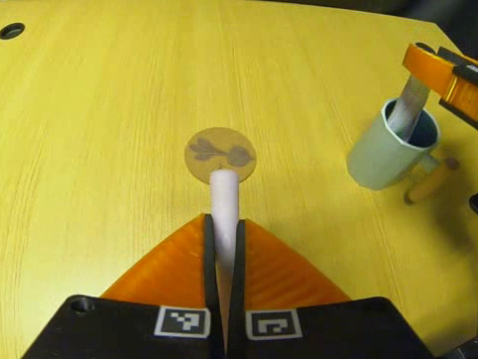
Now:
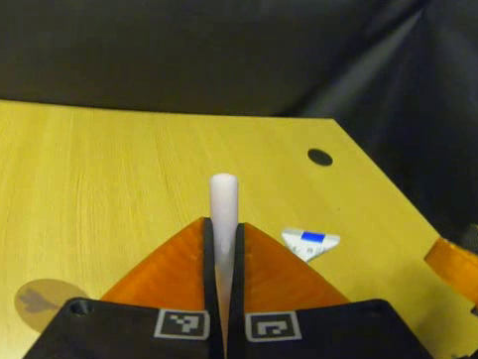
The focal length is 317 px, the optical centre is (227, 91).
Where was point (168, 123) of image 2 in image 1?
[300, 15]
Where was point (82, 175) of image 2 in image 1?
[238, 49]
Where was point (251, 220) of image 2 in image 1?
[372, 91]
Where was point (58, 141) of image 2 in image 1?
[212, 25]
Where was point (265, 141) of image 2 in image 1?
[379, 35]
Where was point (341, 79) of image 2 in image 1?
out of view
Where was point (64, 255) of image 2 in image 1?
[231, 105]
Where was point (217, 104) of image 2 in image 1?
[339, 2]
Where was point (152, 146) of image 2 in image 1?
[290, 31]
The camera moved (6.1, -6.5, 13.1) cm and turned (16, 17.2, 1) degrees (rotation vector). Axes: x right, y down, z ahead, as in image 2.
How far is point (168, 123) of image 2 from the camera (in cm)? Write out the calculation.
Match in image 1: (300, 15)
Lens distortion: too large to triangulate
Estimated depth ≈ 60.1 cm
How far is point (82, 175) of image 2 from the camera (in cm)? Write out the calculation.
Match in image 1: (238, 49)
Lens distortion: too large to triangulate
Estimated depth ≈ 41.1 cm
